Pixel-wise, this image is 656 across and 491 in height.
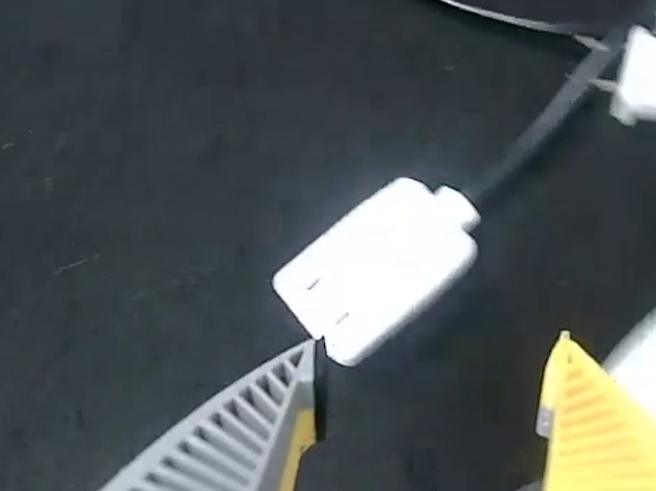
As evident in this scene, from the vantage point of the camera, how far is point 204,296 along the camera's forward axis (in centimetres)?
19.4

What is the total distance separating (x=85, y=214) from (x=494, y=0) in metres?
0.144

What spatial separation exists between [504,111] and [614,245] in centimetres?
5.1

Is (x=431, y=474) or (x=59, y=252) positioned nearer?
(x=431, y=474)

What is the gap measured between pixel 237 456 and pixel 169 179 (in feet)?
0.413

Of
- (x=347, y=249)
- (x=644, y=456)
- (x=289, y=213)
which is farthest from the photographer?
(x=289, y=213)

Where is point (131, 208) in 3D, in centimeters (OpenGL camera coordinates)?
(-6.1, 1.1, -20.3)

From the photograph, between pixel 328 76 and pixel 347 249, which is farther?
pixel 328 76

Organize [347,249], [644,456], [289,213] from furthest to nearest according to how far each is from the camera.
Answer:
[289,213] > [347,249] > [644,456]

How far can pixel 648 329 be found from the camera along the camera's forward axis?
0.163m

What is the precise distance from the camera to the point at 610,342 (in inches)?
6.88

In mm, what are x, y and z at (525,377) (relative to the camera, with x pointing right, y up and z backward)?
(55, -37, -176)

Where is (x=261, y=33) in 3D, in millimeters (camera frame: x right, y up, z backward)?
(-21, 68, -209)

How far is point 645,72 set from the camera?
176 millimetres

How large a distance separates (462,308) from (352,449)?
50mm

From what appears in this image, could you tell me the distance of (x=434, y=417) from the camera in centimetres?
17.7

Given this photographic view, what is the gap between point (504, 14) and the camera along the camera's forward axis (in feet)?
0.649

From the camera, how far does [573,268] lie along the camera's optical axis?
0.180m

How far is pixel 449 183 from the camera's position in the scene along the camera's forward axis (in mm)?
190

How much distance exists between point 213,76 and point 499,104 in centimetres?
9.0

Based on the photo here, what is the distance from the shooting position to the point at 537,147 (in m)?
0.189

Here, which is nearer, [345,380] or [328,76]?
[345,380]

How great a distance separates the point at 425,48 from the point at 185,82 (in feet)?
0.254
